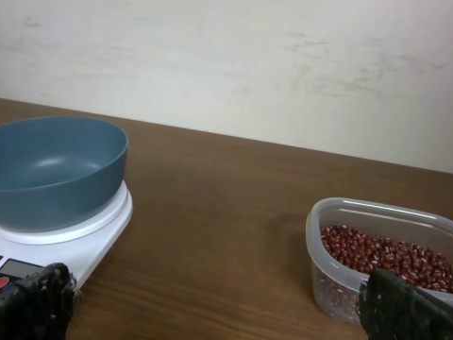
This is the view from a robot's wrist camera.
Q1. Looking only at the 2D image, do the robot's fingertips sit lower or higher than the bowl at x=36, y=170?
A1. The robot's fingertips are lower in the 2D image.

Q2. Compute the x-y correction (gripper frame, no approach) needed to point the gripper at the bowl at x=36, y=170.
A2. Shift 23.2 centimetres to the left and 8.8 centimetres down.

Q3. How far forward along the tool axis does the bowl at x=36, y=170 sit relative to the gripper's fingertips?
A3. 27.1 centimetres from the fingertips.

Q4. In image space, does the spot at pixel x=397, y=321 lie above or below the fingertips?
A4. The spot at pixel x=397, y=321 appears below the fingertips in the picture.

